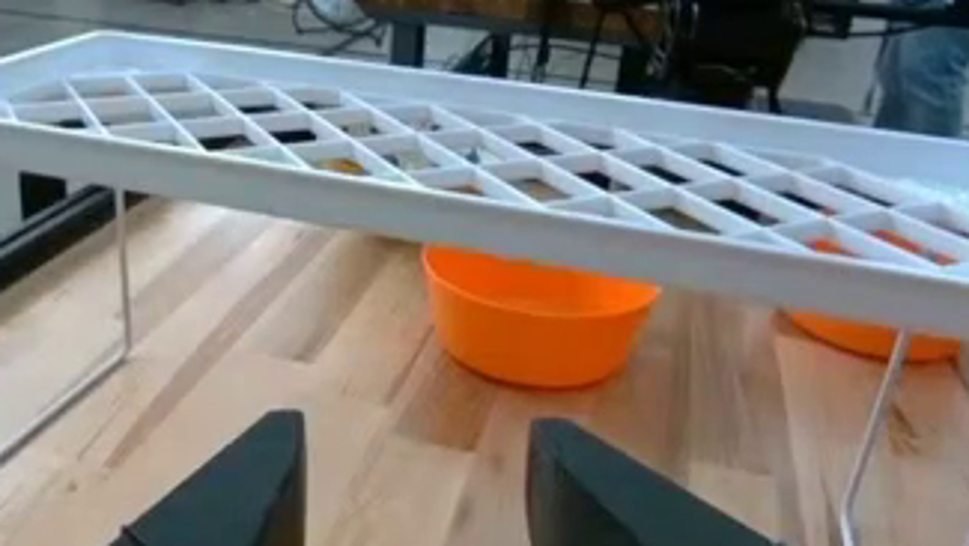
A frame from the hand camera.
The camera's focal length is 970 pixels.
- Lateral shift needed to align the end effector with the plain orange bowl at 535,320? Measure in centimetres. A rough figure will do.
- 7 cm to the right
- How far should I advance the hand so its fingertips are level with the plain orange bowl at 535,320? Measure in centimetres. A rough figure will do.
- roughly 32 cm
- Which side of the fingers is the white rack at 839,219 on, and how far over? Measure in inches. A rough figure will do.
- 5 in to the right
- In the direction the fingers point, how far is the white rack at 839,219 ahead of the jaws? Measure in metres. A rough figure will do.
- roughly 0.18 m
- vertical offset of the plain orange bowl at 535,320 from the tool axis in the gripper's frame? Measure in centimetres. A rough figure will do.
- 10 cm down
